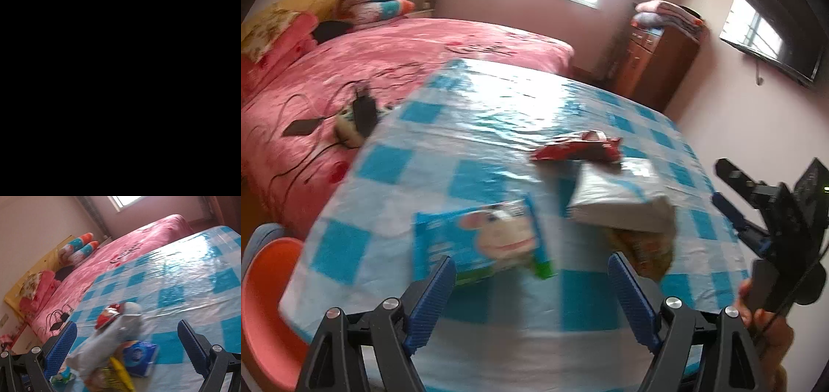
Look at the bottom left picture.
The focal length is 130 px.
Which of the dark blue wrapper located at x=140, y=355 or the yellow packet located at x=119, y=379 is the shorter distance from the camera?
yellow packet
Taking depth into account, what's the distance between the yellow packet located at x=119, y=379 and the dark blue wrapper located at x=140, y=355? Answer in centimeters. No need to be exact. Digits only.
5
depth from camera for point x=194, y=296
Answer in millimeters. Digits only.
211
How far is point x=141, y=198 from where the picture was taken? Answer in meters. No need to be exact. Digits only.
2.07
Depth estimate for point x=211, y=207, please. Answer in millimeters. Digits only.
1306
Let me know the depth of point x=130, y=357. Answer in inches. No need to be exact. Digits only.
7
